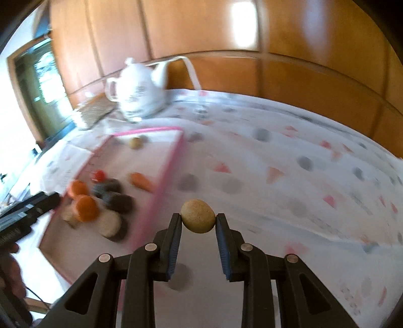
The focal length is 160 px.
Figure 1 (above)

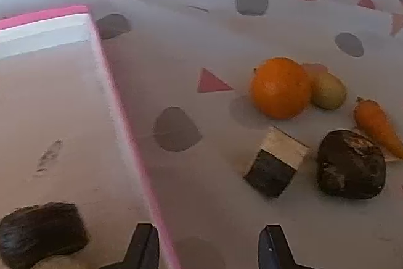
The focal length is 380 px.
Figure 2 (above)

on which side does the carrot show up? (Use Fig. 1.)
left
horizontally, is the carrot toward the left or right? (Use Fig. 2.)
right
